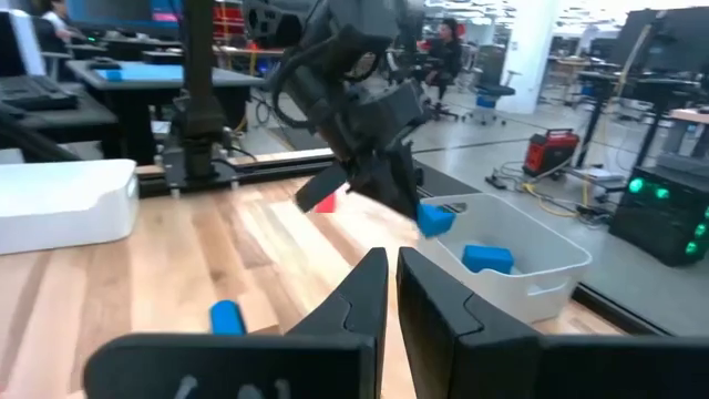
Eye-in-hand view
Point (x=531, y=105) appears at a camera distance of 510.9 cm.
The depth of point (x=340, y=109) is 35.3 cm.
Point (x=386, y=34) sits 30.7 cm from the camera.
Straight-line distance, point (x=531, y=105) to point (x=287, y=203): 531.4 cm.
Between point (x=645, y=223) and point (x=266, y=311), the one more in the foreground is point (x=266, y=311).
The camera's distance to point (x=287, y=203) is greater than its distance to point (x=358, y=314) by 60.6 cm.
